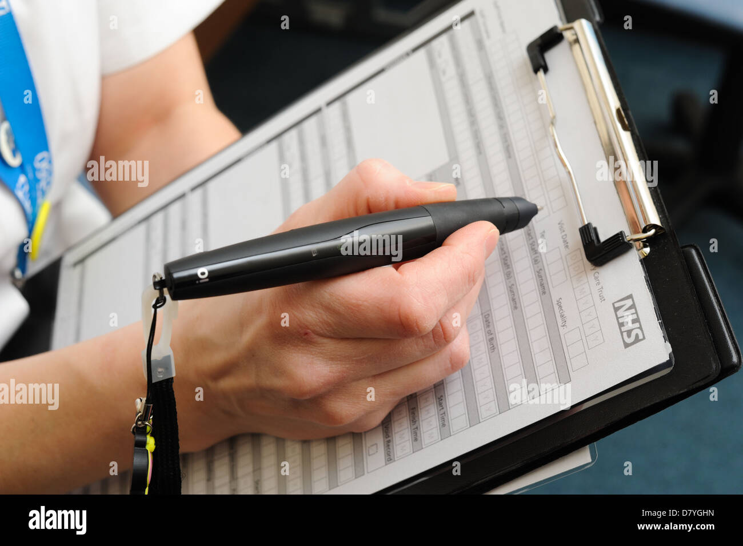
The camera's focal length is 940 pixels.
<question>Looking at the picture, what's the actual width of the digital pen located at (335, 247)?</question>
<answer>2.1 cm</answer>
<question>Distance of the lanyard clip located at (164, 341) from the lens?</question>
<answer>39.1 cm</answer>
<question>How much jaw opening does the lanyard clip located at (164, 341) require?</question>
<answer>1.2 cm</answer>
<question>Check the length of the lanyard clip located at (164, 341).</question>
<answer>4.5 cm</answer>
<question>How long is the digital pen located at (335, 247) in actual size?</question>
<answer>15.4 cm</answer>
